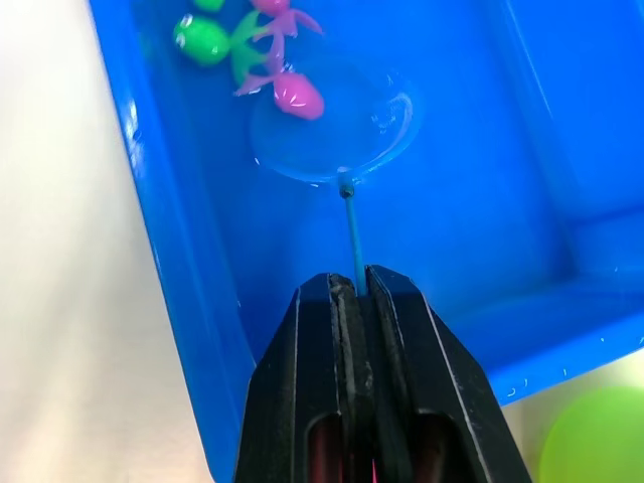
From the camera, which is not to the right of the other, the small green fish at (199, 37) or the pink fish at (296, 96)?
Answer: the small green fish
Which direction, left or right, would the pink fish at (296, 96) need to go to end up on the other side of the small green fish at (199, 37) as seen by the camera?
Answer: left
